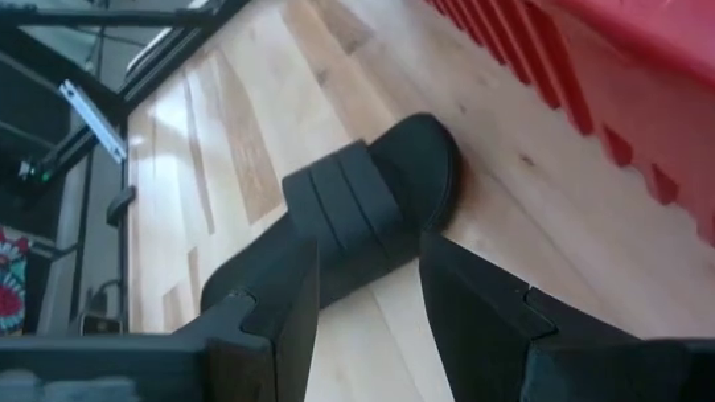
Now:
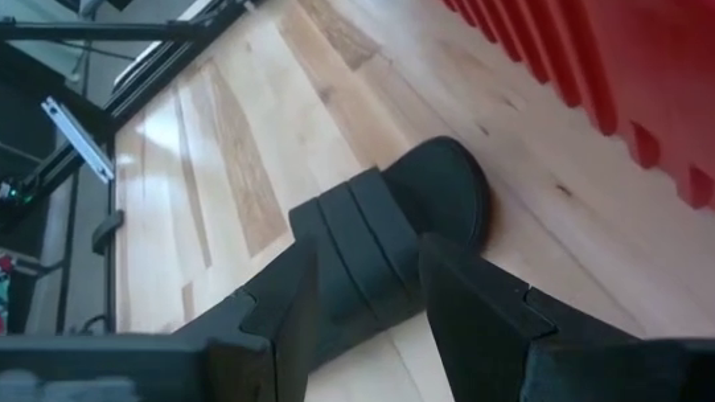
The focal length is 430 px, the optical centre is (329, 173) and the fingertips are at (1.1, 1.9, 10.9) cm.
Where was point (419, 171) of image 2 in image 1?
[401, 144]
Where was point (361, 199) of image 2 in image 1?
[348, 170]
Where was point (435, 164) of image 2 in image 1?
[415, 139]
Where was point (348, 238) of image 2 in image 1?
[334, 202]
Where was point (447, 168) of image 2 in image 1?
[425, 142]
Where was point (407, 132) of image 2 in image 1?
[392, 109]
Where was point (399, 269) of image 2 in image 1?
[379, 231]
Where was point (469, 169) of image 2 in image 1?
[445, 143]
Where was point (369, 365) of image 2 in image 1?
[353, 318]
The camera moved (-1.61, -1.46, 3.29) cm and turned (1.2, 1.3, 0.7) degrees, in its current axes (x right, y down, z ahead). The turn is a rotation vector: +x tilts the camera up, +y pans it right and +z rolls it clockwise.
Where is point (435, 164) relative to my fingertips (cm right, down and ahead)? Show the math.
Match in image 1: (415, 139)
Lens distortion: small
Without the rotation = (415, 139) rotated by (-1.2, -1.3, -0.7) degrees = (404, 147)
Shift in x = 404 - 435 = -31 px
Pixels from centre = 404 - 329 = 75 px
Depth = (focal length × move right - pixels from centre × move ahead) / shift = (430 × (-1.61) - 75 × 3.29) / (-31) = (-692.3 - 246.75) / (-31) = -939.05 / (-31) = 30.3 cm
Right of the camera = (x - centre x) × depth / focal length = (435 - 329) × 30.3 / 430 = 7.5 cm
Down from the camera = (y - centre y) × depth / focal length = (164 - 173) × 30.3 / 430 = -0.6 cm
From the fingertips = (right, down, depth) - fingertips = (7.5, -0.6, 30.3) - (1.1, 1.9, 10.9) = (6.4, -2.5, 19.4) cm
Would closing now pinch that exact spot? no
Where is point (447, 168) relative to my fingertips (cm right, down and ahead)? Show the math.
Match in image 1: (425, 142)
Lens distortion: small
Without the rotation = (425, 142) rotated by (-1.2, -1.3, -0.7) degrees = (414, 150)
Shift in x = 414 - 447 = -33 px
Pixels from centre = 414 - 329 = 85 px
Depth = (focal length × move right - pixels from centre × move ahead) / shift = (430 × (-1.61) - 85 × 3.29) / (-33) = (-692.3 - 279.65) / (-33) = -971.95 / (-33) = 29.5 cm
Right of the camera = (x - centre x) × depth / focal length = (447 - 329) × 29.5 / 430 = 8.1 cm
Down from the camera = (y - centre y) × depth / focal length = (168 - 173) × 29.5 / 430 = -0.3 cm
From the fingertips = (right, down, depth) - fingertips = (8.1, -0.3, 29.5) - (1.1, 1.9, 10.9) = (7.0, -2.2, 18.6) cm
Would closing now pinch that exact spot? no
